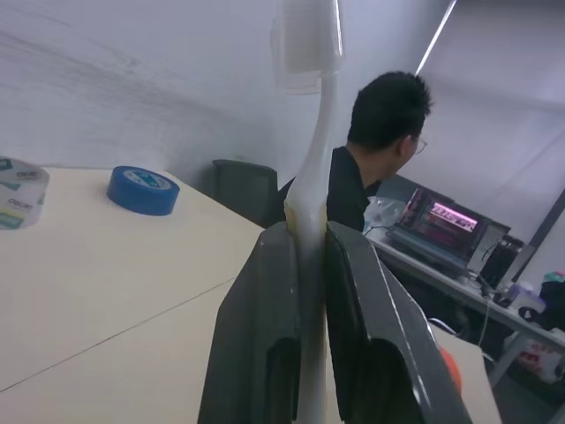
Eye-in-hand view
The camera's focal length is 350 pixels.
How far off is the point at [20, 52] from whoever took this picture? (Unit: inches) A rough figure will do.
23 in.
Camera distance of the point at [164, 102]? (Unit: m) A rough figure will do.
0.86 m.
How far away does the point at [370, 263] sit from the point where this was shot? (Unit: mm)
72 mm.
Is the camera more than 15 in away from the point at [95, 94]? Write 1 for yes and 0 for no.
1
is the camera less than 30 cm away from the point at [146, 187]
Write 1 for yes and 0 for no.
0
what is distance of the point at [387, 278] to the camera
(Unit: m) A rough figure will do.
0.07 m.
